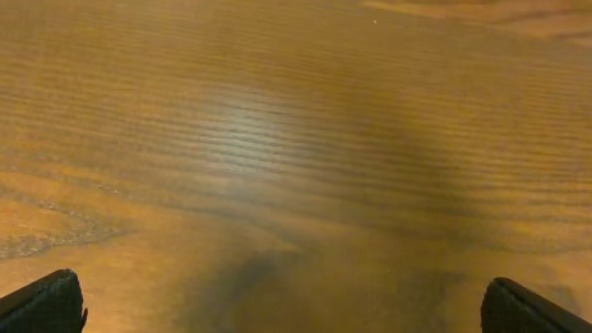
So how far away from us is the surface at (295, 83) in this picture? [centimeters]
24.1 centimeters
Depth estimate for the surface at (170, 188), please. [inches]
7.8 inches
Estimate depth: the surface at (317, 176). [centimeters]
21.5 centimeters
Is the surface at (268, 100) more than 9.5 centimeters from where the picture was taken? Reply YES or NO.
YES
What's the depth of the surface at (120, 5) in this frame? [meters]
0.246 meters
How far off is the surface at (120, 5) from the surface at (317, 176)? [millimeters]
161 millimeters
